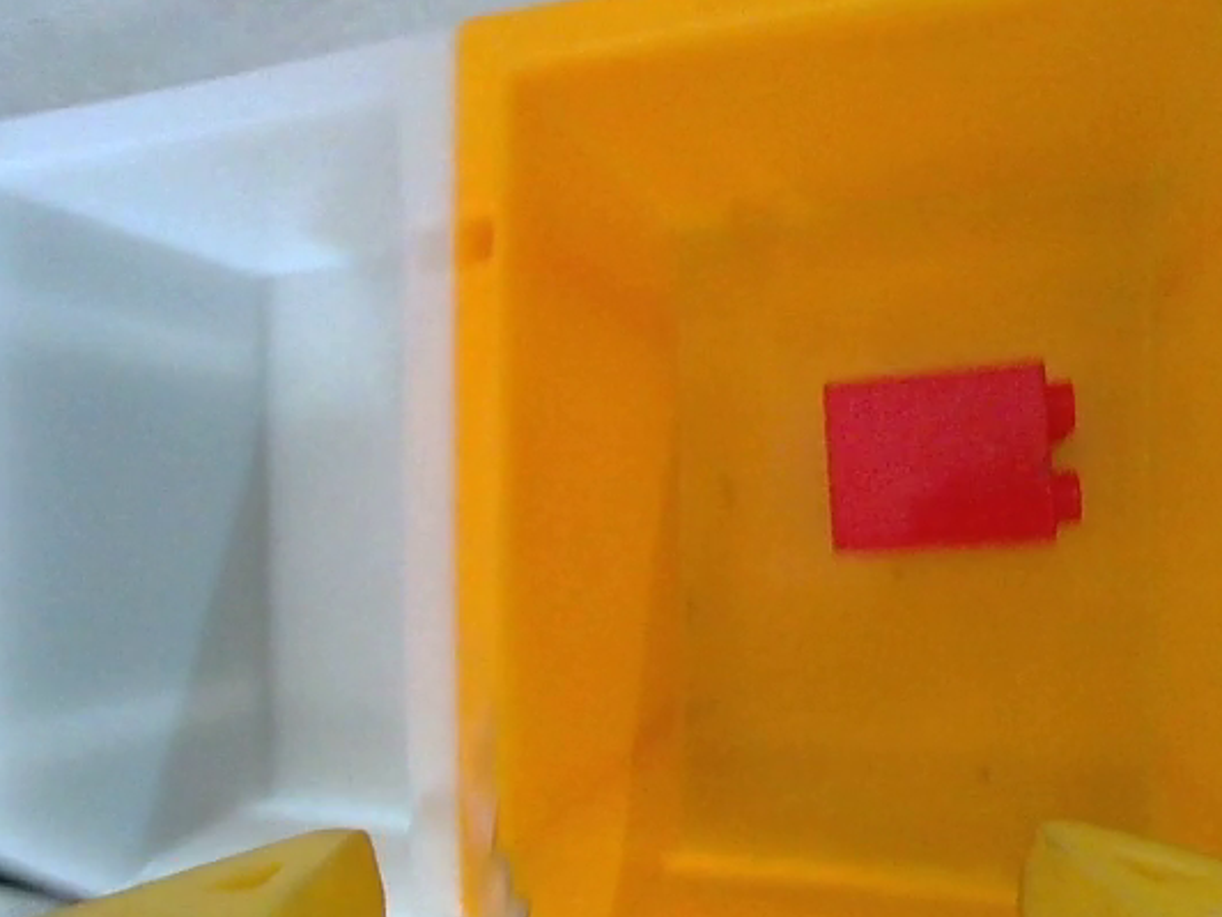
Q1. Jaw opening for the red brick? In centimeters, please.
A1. 3.9

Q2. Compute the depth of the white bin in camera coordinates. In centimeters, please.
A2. 21.2

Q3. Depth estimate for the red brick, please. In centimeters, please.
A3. 15.8

